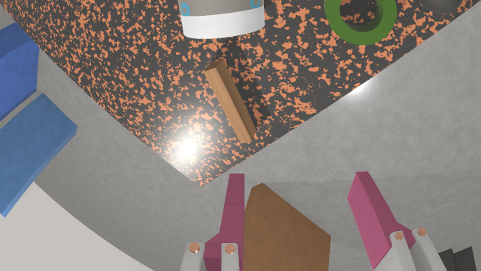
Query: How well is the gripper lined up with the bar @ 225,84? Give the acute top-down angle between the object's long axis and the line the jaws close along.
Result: 67 degrees
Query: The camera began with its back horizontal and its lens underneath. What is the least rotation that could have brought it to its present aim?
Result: 43 degrees
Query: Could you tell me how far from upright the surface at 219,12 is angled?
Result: 73 degrees
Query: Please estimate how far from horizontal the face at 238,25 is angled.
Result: 38 degrees
